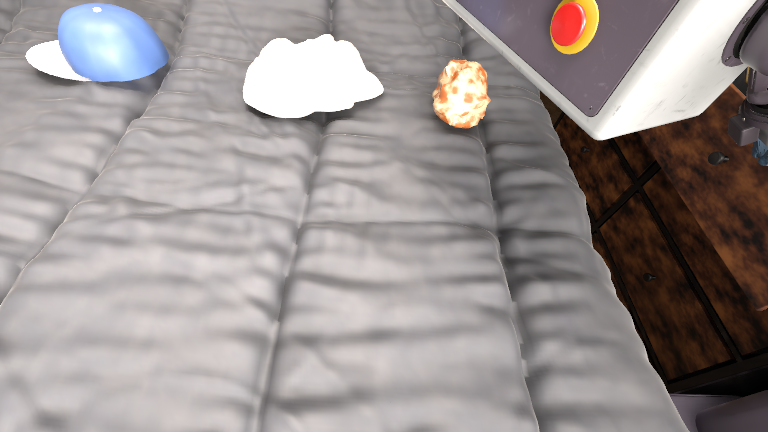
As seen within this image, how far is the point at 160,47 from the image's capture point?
755 millimetres

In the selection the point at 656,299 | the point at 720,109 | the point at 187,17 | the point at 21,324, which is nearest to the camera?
the point at 21,324

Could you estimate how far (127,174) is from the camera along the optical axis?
0.61m

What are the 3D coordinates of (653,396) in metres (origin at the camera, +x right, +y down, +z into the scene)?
(0.371, 0.249, 0.502)

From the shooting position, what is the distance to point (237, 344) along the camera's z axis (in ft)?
1.54

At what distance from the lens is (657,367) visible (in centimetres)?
96.6

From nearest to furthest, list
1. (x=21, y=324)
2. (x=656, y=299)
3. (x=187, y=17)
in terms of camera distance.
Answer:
(x=21, y=324) → (x=187, y=17) → (x=656, y=299)

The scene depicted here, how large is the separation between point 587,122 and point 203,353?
50.4 cm

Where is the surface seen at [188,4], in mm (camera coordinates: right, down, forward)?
(-488, -528, 909)

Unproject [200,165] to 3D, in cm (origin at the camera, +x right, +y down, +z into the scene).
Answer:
(-32.7, -9.0, 64.8)

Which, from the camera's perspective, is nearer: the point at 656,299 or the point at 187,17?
the point at 187,17

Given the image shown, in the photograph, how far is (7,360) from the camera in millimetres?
424

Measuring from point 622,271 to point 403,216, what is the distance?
846mm

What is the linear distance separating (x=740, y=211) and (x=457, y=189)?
47.2 cm

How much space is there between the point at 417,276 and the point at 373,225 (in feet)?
0.40

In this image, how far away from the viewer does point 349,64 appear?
0.75 metres

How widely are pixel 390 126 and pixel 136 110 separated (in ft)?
1.69

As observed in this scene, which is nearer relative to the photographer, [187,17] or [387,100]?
[387,100]

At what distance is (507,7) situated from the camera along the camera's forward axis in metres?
0.38

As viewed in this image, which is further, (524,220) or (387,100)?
(387,100)

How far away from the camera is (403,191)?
0.68m

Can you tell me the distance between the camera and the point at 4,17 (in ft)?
2.70

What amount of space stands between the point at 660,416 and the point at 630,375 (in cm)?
5.7
